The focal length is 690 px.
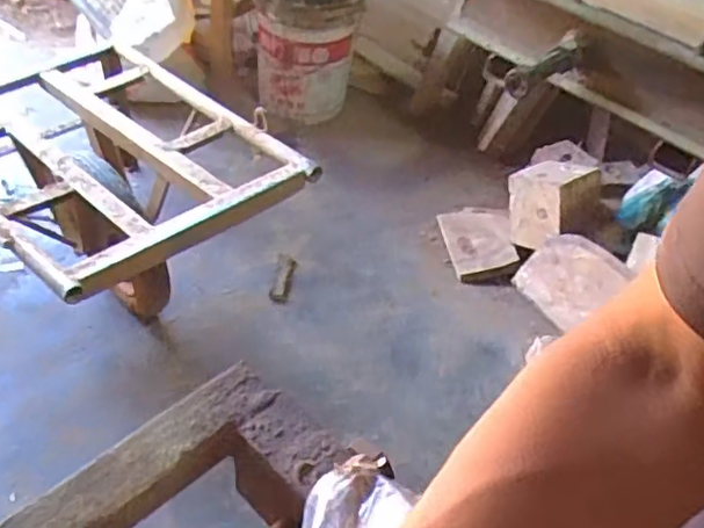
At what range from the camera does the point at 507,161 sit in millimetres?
1983

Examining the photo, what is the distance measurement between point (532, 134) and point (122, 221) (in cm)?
125.5

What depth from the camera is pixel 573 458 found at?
1.053ft

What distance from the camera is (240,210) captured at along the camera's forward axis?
3.661 feet

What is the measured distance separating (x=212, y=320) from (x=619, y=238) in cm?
100.4

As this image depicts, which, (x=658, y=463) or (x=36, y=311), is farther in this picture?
(x=36, y=311)

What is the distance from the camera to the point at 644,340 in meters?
0.324

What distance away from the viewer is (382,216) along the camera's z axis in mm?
1870

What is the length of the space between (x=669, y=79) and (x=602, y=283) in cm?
57.9

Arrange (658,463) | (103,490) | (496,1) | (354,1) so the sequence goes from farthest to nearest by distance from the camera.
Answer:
(354,1) > (496,1) > (103,490) > (658,463)

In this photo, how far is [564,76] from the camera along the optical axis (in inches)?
45.11

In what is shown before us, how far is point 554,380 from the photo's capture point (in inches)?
13.30

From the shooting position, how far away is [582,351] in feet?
1.109

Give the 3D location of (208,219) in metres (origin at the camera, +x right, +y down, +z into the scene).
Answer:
(-0.230, -0.070, 1.084)

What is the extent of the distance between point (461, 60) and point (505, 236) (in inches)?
22.79

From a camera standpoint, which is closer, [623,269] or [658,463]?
[658,463]

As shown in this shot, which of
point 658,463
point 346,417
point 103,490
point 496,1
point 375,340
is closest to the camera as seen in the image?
point 658,463

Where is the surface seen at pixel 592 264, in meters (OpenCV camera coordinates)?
(0.524, 0.001, 1.588)

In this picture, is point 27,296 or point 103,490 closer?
point 103,490

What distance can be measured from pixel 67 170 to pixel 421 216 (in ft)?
3.201

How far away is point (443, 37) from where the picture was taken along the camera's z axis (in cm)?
207.6

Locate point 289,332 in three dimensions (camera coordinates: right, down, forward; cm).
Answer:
(-14.6, 15.8, 158.4)

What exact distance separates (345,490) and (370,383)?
105.2cm
